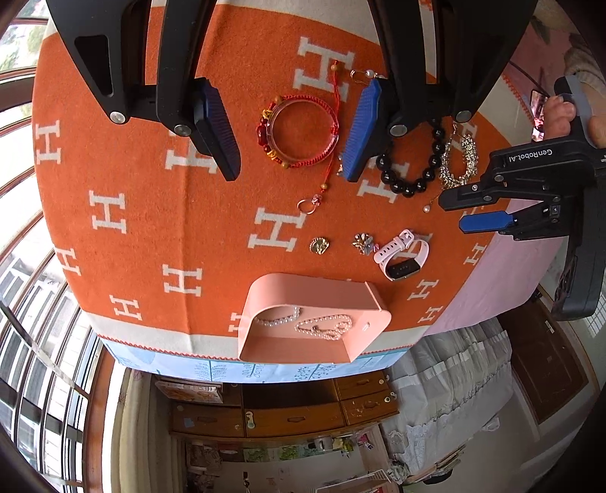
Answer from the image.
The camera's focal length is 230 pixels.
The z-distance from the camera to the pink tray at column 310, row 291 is 23.9 cm.
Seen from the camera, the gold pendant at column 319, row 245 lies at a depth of 23.5 cm.
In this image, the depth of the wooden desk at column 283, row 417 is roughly 84.9 cm.
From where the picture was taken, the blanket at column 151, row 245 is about 20.6 cm away.
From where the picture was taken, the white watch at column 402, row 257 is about 27.5 cm away.
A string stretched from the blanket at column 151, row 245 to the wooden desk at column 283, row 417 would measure 108.0 cm.
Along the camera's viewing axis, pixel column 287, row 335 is 31.8 cm out.
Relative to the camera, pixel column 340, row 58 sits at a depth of 14.4 cm.
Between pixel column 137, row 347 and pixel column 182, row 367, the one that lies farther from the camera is pixel column 182, row 367.
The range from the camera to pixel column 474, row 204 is 13.9 cm.
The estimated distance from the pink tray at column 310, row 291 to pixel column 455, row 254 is 24.5 cm.
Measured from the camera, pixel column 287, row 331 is 31.3 cm away.
